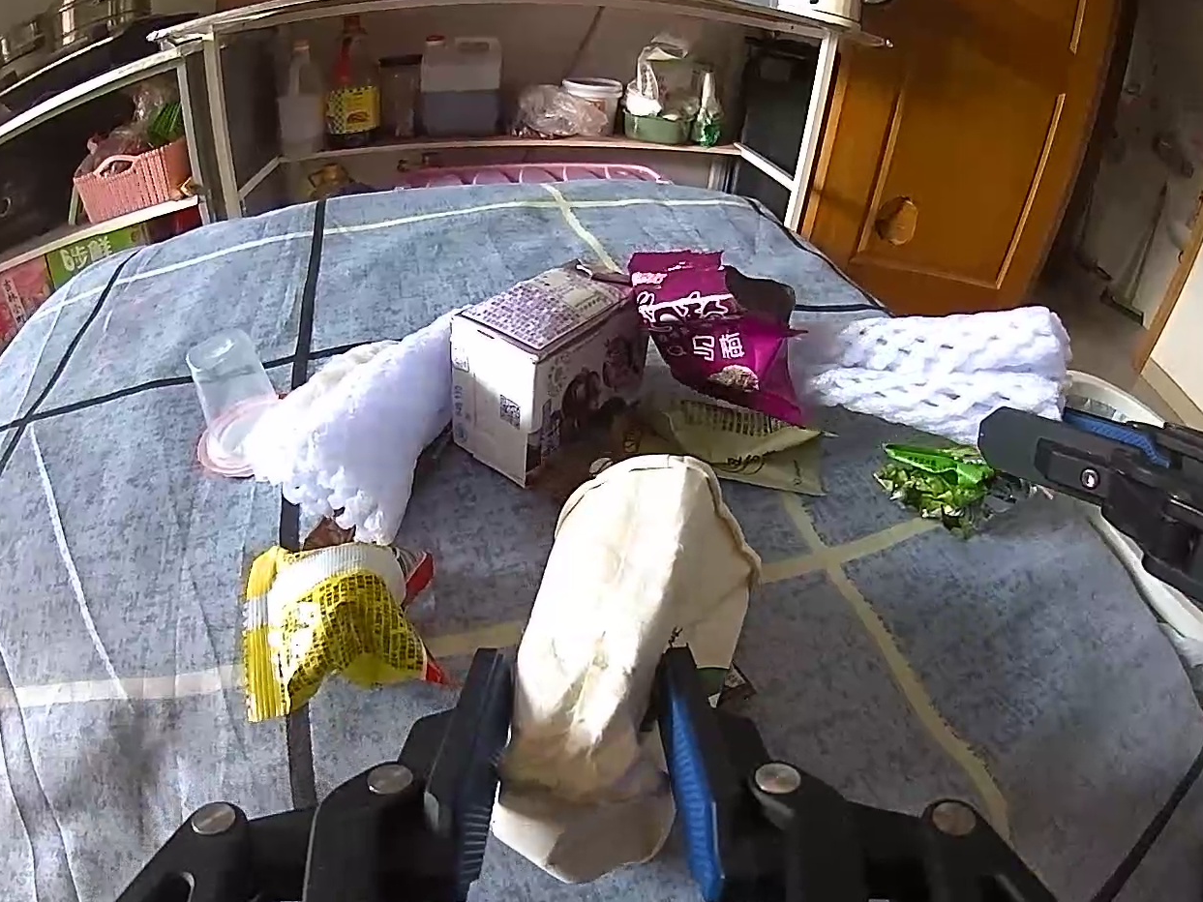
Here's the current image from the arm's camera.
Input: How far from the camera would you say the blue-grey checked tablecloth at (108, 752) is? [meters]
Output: 0.116 m.
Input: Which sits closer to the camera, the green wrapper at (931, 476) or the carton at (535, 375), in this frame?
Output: Pretty sure it's the carton.
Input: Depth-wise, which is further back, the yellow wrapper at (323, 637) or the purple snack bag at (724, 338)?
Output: The more distant is the purple snack bag.
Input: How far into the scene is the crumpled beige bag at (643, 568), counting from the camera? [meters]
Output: 0.110 m from the camera.
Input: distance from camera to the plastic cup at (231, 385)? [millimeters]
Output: About 180 mm from the camera.
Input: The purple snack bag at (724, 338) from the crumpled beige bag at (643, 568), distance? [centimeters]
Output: About 9.8 cm.
